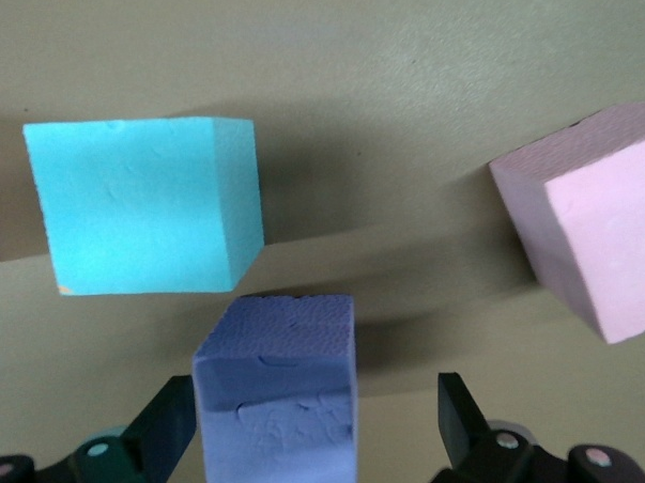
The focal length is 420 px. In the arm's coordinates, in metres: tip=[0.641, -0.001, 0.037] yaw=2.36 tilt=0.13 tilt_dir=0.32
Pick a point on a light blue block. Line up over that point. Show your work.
Light blue block: pixel (151, 205)
Going straight down, the gripper lands at: (317, 378)
Offset right in the picture: about -0.050 m
Offset up in the picture: about 0.073 m
Picture right, in the arm's axes = (cos(yaw), sin(yaw)) = (cos(2.36), sin(2.36)) = (-0.710, 0.704)
Picture up, in the arm's axes = (-sin(yaw), cos(yaw)) = (-0.704, -0.710)
Move = offset right * picture right + offset up * picture up = -0.050 * (-0.710, 0.704) + 0.073 * (-0.704, -0.710) = (-0.016, -0.087) m
New position = tip + move = (0.641, -0.001) + (-0.016, -0.087) = (0.625, -0.088) m
Distance to move = sqrt((-0.016)^2 + (-0.087)^2) = 0.088 m
Lined up already (within 0.02 m)? 0.088 >= 0.02, so no
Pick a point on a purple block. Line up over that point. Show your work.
Purple block: pixel (274, 371)
Going straight down, the gripper lands at: (317, 378)
Offset right in the picture: about -0.013 m
Offset up in the picture: about 0.012 m
Picture right, in the arm's axes = (cos(yaw), sin(yaw)) = (cos(2.36), sin(2.36)) = (-0.710, 0.704)
Picture up, in the arm's axes = (-sin(yaw), cos(yaw)) = (-0.704, -0.710)
Move = offset right * picture right + offset up * picture up = -0.013 * (-0.710, 0.704) + 0.012 * (-0.704, -0.710) = (0.001, -0.018) m
New position = tip + move = (0.641, -0.001) + (0.001, -0.018) = (0.642, -0.019) m
Distance to move = sqrt(0.001^2 + (-0.018)^2) = 0.018 m
Lined up already (within 0.02 m)? 0.018 < 0.02, so yes
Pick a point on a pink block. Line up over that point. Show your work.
Pink block: pixel (593, 193)
Going straight down, the gripper lands at: (317, 378)
Offset right in the picture: about 0.088 m
Offset up in the picture: about 0.076 m
Picture right, in the arm's axes = (cos(yaw), sin(yaw)) = (cos(2.36), sin(2.36)) = (-0.710, 0.704)
Picture up, in the arm's axes = (-sin(yaw), cos(yaw)) = (-0.704, -0.710)
Move = offset right * picture right + offset up * picture up = 0.088 * (-0.710, 0.704) + 0.076 * (-0.704, -0.710) = (-0.116, 0.008) m
New position = tip + move = (0.641, -0.001) + (-0.116, 0.008) = (0.525, 0.007) m
Distance to move = sqrt((-0.116)^2 + 0.008^2) = 0.116 m
Lined up already (within 0.02 m)? 0.116 >= 0.02, so no
